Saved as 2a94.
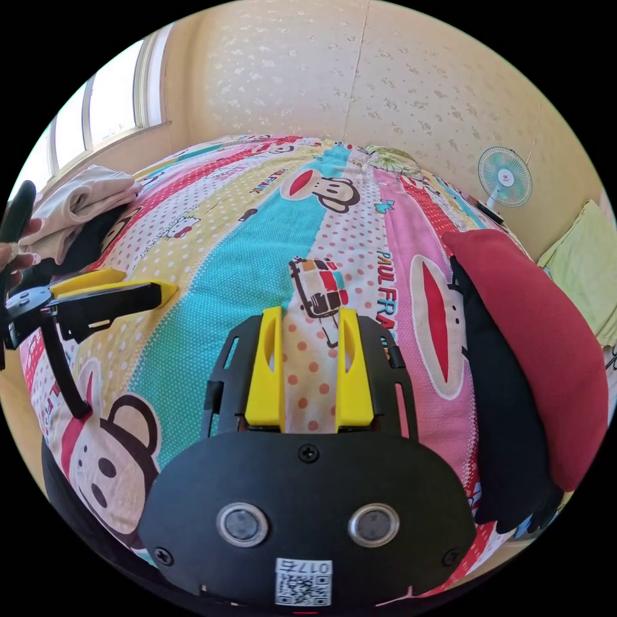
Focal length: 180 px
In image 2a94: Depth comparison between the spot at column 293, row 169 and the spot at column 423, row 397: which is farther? Comparing the spot at column 423, row 397 and the spot at column 293, row 169, the more distant object is the spot at column 293, row 169.
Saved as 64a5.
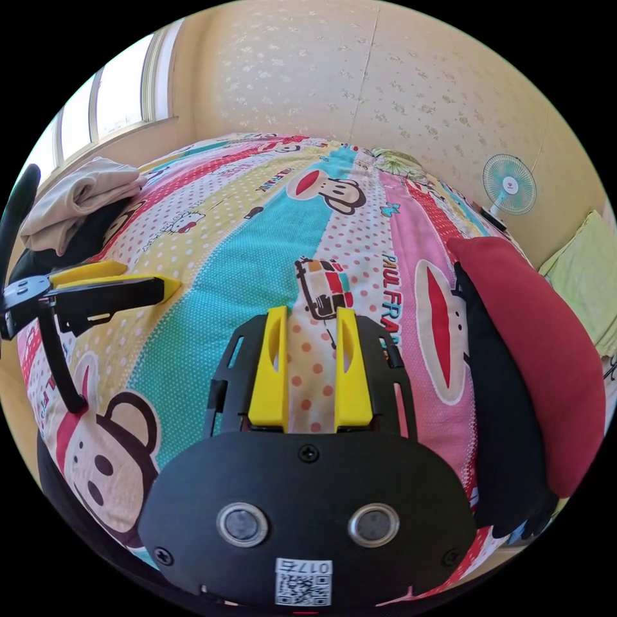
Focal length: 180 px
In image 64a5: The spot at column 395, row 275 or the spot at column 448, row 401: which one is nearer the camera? Of the spot at column 395, row 275 and the spot at column 448, row 401, the shallower in depth is the spot at column 448, row 401.
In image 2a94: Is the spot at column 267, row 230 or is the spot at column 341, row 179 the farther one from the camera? Of the spot at column 267, row 230 and the spot at column 341, row 179, the one sitting further away is the spot at column 341, row 179.
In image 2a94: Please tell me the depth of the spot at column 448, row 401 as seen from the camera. The picture puts the spot at column 448, row 401 at a depth of 13.9 centimetres.
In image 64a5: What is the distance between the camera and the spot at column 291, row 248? The depth at the spot at column 291, row 248 is 23.0 centimetres.
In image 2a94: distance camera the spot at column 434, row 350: The camera is separated from the spot at column 434, row 350 by 17.2 centimetres.
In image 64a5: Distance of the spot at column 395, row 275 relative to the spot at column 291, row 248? The straight-line distance between the spot at column 291, row 248 and the spot at column 395, row 275 is 15.1 centimetres.
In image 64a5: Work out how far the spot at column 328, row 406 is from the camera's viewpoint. Along the camera's viewing axis, the spot at column 328, row 406 is 14.0 centimetres out.
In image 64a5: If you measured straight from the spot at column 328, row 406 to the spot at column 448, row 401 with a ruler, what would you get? The distance separating the spot at column 328, row 406 and the spot at column 448, row 401 is roughly 13.0 centimetres.
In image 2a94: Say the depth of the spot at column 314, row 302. The distance from the camera to the spot at column 314, row 302 comes out to 19.5 centimetres.
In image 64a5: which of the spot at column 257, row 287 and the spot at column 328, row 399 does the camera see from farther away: Of the two, the spot at column 257, row 287 and the spot at column 328, row 399, the farther is the spot at column 257, row 287.
